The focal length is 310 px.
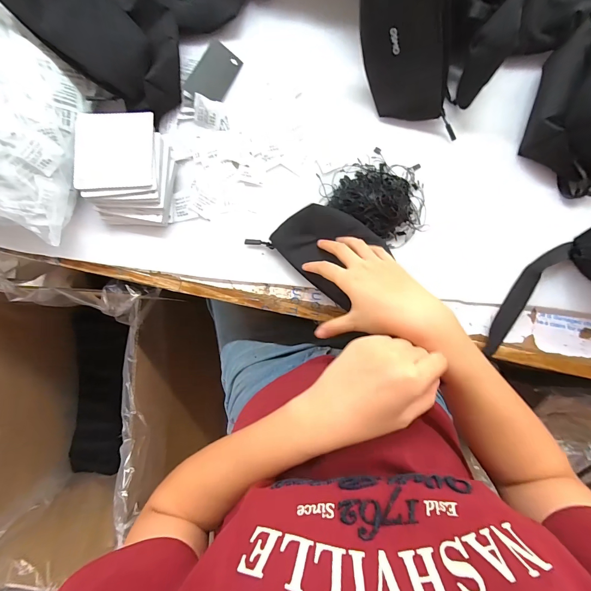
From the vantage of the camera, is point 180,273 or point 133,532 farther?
point 180,273

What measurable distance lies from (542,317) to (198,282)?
476 millimetres

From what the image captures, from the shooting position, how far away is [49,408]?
2.738 ft

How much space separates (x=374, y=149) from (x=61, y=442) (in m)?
1.106

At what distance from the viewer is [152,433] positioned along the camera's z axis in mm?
649

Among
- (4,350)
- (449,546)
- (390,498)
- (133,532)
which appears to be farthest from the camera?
(4,350)

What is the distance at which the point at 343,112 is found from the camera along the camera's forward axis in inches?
17.27

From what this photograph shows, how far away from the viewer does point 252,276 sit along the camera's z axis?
446 millimetres

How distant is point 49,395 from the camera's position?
0.839m

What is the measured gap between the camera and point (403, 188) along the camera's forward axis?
16.51 inches

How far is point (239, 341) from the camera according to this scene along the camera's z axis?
0.529 m

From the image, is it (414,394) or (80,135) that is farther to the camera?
(80,135)

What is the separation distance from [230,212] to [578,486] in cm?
48.5

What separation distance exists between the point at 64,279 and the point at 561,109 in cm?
126.4

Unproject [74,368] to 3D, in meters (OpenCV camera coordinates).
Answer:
(-0.680, 0.226, 0.943)

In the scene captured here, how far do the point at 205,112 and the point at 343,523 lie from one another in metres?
0.510

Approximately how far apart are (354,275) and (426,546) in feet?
0.751

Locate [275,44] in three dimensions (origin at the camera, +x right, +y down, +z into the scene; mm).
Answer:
(-30, -382, 466)

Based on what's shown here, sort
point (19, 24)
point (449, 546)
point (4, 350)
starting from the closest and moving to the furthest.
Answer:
point (449, 546) < point (19, 24) < point (4, 350)

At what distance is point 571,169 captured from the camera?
0.388 m

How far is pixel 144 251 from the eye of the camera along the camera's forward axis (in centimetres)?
46.1

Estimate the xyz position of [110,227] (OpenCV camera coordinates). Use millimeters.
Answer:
(-277, -102, 459)

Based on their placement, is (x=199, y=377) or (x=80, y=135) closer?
(x=80, y=135)
